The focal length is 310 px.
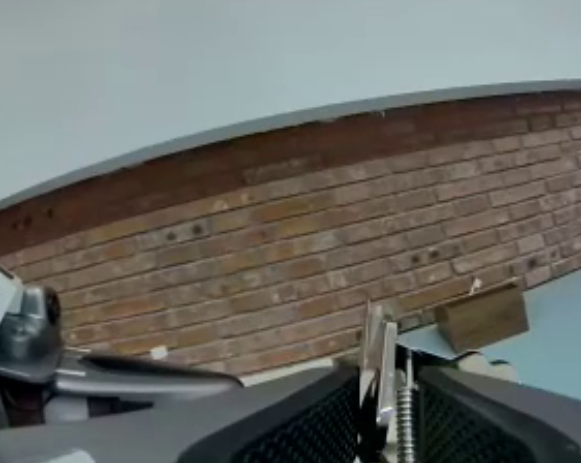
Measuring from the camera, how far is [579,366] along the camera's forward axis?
355mm

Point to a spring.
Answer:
(408,422)

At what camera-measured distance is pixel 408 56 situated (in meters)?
0.708

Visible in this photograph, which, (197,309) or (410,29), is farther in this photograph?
(197,309)

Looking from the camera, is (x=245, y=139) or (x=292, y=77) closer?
(x=292, y=77)

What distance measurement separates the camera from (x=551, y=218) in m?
0.770

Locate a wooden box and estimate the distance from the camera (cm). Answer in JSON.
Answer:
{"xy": [482, 313], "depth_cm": 57.2}

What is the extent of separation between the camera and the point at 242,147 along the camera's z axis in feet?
2.939

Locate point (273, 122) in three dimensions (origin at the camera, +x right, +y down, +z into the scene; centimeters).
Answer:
(-5.0, -27.8, 79.3)

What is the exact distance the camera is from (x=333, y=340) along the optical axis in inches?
33.64

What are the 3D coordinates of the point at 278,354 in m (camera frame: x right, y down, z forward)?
(-0.045, 0.346, 0.872)

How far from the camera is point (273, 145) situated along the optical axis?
34.88 inches

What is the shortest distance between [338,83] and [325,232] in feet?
1.306

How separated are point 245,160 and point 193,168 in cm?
15.3

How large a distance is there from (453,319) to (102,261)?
0.987m

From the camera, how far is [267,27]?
0.749 m

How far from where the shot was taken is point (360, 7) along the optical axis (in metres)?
0.723

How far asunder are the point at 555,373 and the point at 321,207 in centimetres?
68.1
